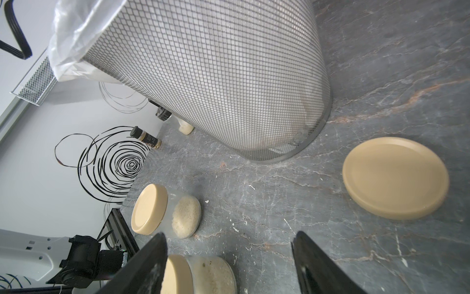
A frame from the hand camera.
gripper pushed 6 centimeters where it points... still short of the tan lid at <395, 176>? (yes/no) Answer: yes
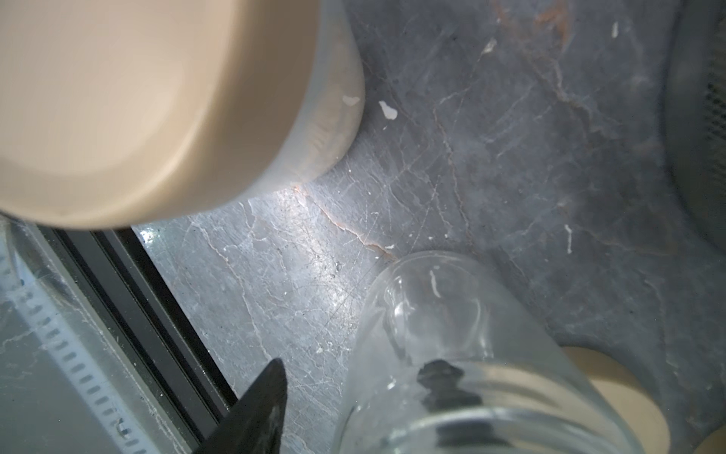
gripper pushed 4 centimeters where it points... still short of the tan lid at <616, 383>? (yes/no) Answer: no
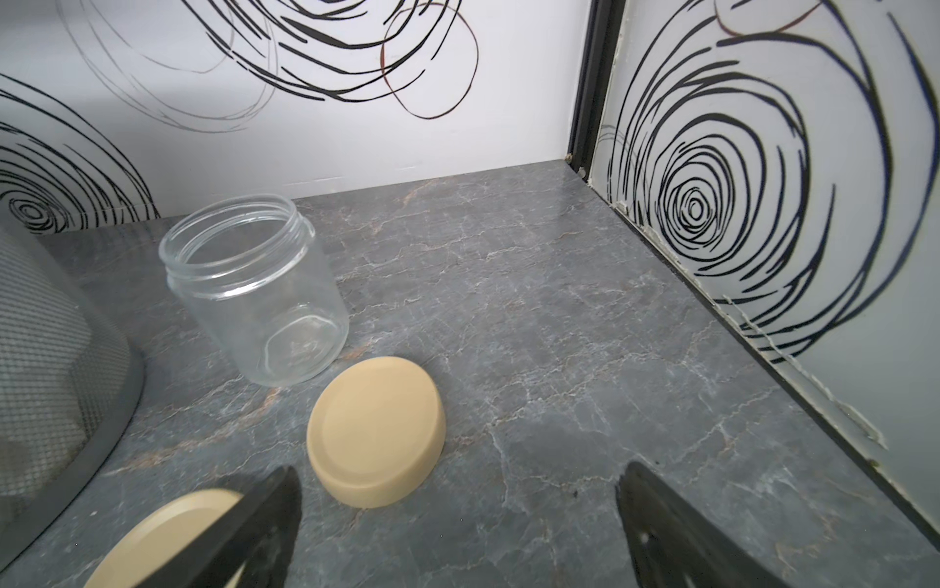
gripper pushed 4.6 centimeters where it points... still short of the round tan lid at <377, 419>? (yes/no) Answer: yes
